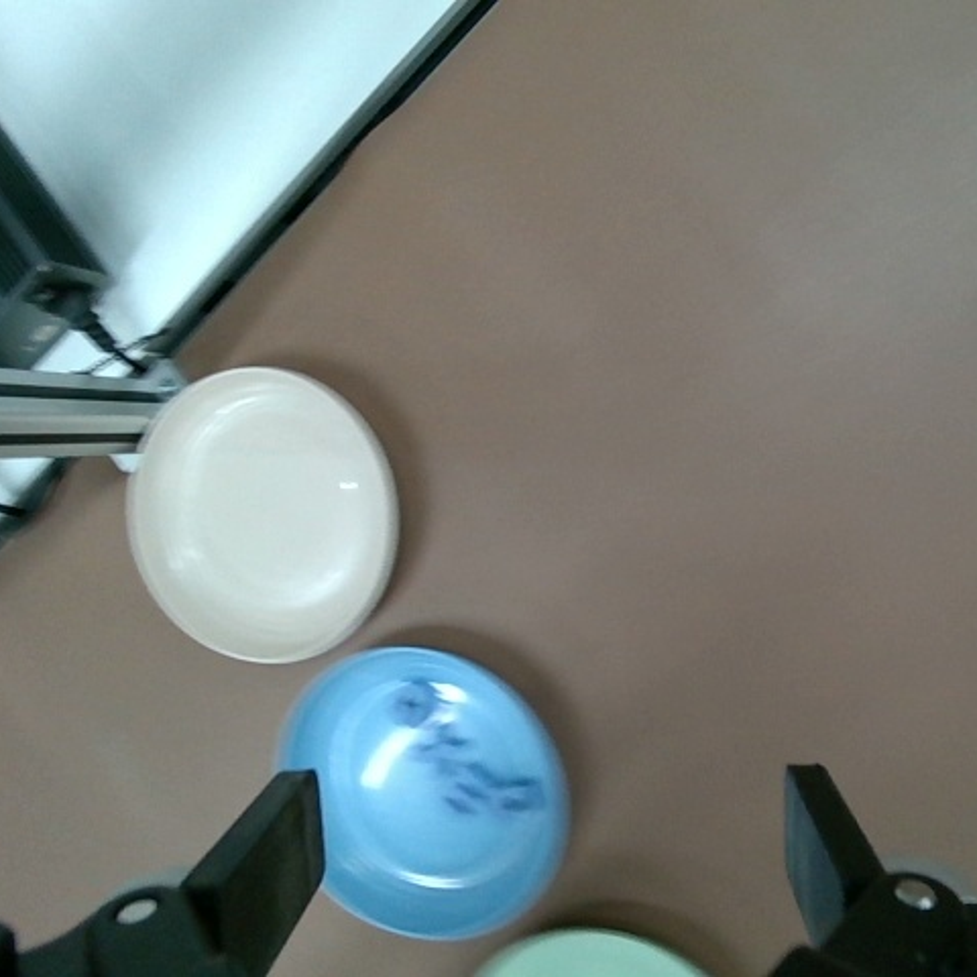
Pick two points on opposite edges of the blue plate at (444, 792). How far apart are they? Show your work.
True size ≈ 19.7 cm
Edges: (377, 650), (482, 931)
Apparent size = √((482 - 377)² + (931 - 650)²) = 300 px
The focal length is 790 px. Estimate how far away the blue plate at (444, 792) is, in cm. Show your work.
Distance = focal length · true size / apparent size = 790 · 19.7 / 300 = 51.9 cm
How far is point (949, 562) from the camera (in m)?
0.454
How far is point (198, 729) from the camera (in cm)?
57.7
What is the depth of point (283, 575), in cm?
54.5
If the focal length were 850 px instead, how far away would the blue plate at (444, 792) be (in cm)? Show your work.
Distance = focal length · true size / apparent size = 850 · 19.7 / 300 = 55.8 cm
